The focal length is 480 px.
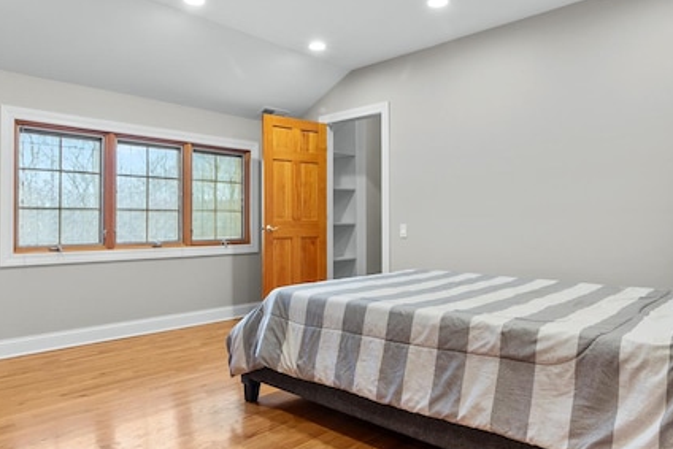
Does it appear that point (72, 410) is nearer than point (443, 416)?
No

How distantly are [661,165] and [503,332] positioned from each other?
2168 millimetres

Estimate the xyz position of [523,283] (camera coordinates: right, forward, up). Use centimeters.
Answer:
(114, 294, -36)

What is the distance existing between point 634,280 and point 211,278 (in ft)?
12.1

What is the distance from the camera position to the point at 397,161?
453cm

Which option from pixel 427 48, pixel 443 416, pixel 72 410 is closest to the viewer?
pixel 443 416

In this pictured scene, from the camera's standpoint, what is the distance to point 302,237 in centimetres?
500

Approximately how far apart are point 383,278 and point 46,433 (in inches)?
78.3

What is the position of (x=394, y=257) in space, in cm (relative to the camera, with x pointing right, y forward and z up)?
(54, 453, -32)

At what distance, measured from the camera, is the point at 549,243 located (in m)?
3.59

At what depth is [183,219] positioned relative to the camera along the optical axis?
482 cm

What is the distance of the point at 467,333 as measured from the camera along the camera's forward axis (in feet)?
5.90

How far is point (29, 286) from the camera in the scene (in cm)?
377

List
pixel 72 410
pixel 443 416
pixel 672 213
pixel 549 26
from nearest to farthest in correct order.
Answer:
pixel 443 416, pixel 72 410, pixel 672 213, pixel 549 26

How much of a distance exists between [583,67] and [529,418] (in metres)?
2.80

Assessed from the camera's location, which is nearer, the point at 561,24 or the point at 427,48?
the point at 561,24

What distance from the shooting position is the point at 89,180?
4216 mm

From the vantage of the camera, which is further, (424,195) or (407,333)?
(424,195)

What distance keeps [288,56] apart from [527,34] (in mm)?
2077

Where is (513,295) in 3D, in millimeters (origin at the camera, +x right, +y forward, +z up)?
(890, 2421, -363)

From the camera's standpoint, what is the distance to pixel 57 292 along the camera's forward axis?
12.8 ft

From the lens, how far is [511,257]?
12.4 ft

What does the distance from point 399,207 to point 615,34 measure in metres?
2.09
